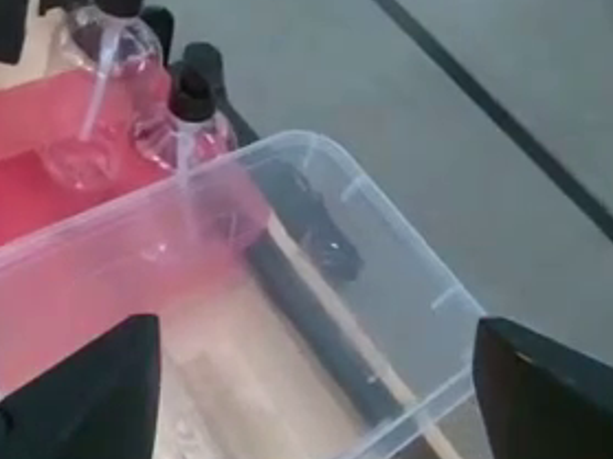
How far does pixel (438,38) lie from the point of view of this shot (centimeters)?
226.0

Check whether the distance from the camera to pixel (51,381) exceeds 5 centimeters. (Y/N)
Y

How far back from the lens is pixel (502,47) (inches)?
90.9

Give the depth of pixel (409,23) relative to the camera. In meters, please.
2.267

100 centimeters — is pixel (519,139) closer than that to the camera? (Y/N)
N

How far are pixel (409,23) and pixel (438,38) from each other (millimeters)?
102

